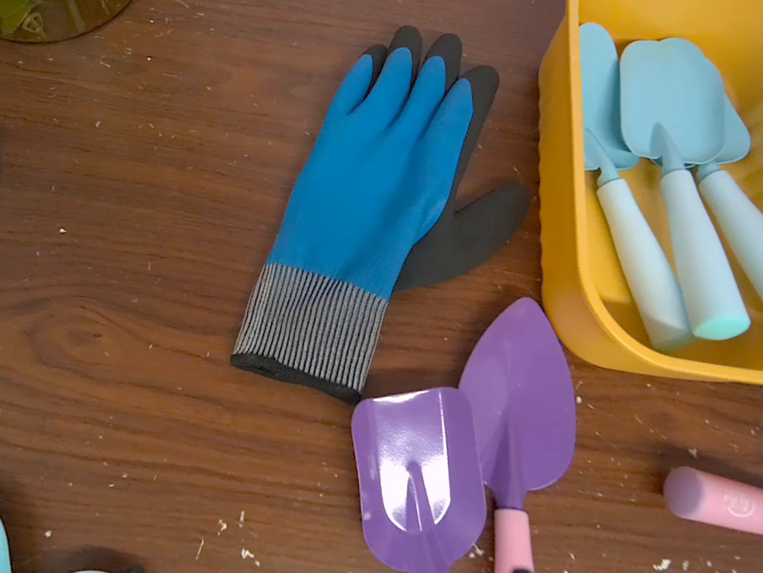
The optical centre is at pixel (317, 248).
- Find x, y, z, in centimetres, such that the blue glove is at the fingertip point plus (x, y, z) along the camera axes x right, y down, z forward.
= 3.6, -11.4, 21.9
